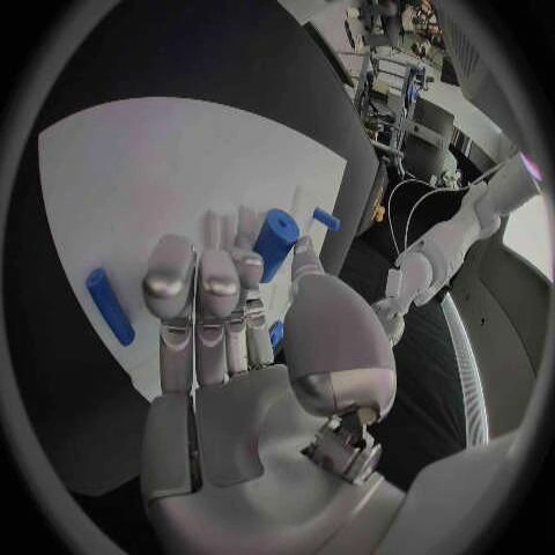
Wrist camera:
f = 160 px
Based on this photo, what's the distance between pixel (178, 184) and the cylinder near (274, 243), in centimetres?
8.4 cm
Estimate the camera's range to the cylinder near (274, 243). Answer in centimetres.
13.4 cm
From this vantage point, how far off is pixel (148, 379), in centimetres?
12.9 cm
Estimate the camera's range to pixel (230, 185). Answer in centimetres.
11.6 cm
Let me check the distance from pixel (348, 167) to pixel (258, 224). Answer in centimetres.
25.8 cm
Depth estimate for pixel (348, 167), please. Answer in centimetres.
27.9 cm
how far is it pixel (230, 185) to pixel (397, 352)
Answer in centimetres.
169.8 cm
